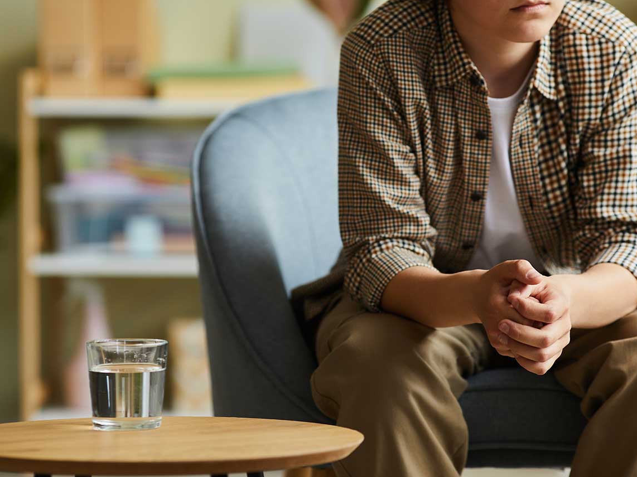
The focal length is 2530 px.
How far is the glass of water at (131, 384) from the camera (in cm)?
290.2
